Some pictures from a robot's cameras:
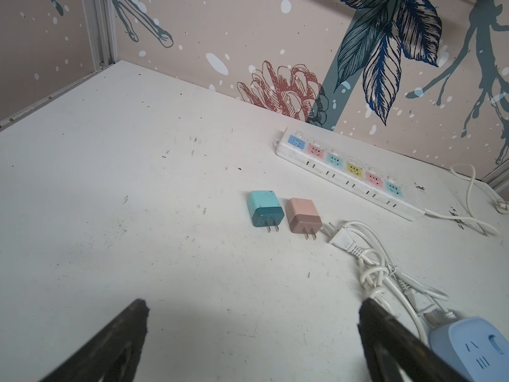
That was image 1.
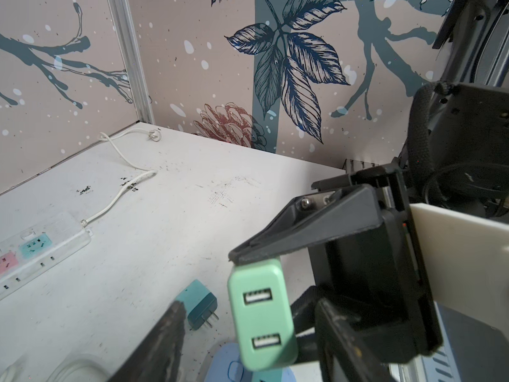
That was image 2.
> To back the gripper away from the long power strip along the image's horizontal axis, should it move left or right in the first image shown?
Left.
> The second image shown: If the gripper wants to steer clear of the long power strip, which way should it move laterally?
Right.
